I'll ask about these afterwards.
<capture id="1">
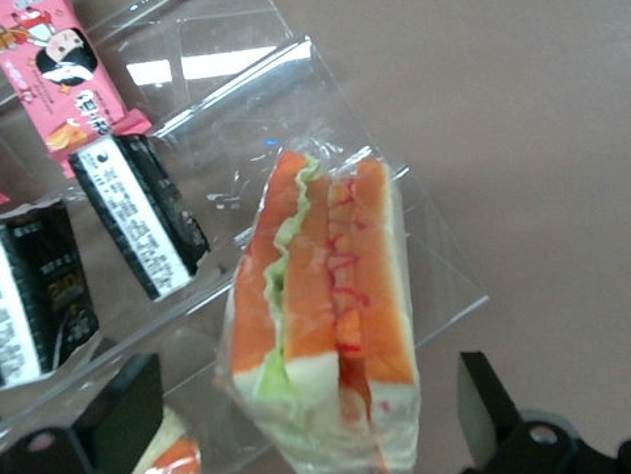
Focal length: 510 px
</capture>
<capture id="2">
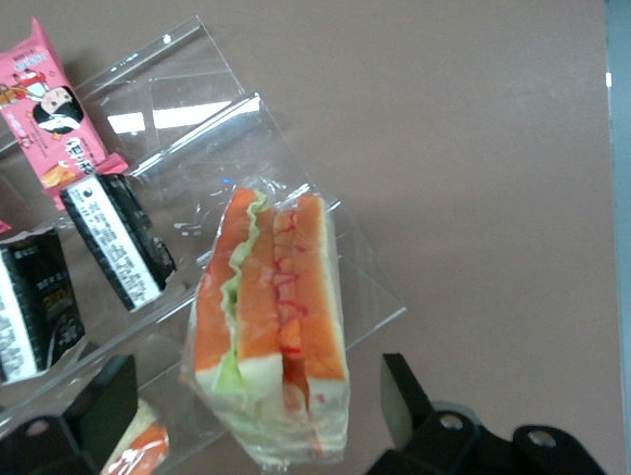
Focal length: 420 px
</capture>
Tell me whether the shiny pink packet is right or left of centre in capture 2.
left
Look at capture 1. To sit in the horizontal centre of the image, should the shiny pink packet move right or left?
right
